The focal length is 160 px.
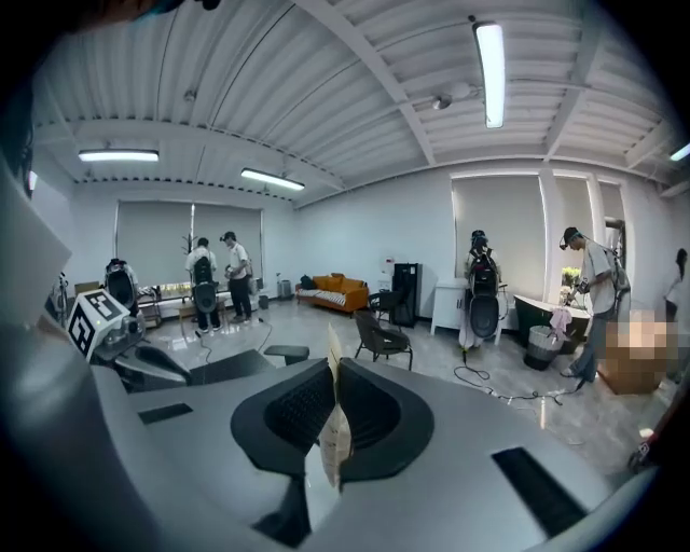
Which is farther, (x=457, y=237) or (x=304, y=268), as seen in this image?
(x=304, y=268)

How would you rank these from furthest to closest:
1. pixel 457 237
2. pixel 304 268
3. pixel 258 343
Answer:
pixel 304 268
pixel 457 237
pixel 258 343

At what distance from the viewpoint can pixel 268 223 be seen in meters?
4.054

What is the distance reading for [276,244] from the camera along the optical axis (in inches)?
167.76

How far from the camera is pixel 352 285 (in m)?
3.434

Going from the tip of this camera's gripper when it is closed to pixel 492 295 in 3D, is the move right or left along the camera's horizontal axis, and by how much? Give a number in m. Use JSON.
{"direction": "right", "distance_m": 1.632}

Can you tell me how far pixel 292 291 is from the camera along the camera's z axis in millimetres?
4565

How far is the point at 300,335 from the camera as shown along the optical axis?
7.652 feet

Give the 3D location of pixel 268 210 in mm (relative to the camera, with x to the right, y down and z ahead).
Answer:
(-1961, -1806, 3994)

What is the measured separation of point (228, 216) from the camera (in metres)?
3.344

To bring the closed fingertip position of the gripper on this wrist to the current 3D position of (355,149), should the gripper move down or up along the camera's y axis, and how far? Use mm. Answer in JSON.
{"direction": "up", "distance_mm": 2083}

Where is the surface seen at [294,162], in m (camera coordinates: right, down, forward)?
(-0.787, -1.940, 2.342)

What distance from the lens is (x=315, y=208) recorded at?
4111 millimetres

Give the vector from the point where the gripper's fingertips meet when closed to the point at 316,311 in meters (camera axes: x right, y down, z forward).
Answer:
(-0.544, 0.673, 3.363)

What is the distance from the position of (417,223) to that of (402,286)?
1.156 meters

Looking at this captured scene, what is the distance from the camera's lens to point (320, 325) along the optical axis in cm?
274.2

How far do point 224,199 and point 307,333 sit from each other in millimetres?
3563

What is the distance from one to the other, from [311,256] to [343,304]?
193.2cm

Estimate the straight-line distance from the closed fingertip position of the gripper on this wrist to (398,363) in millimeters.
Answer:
1850

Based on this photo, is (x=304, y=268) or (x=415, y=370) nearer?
(x=415, y=370)

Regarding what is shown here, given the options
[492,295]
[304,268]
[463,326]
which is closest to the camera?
[492,295]

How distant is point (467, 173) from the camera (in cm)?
201.5

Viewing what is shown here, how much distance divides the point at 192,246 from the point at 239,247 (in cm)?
153.5

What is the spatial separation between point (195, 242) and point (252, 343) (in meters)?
2.735

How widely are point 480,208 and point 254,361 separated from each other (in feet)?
10.772

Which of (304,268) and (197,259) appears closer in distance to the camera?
(197,259)

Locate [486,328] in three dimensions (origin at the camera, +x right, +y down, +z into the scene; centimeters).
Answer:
(160.9, 56.2, 141.1)
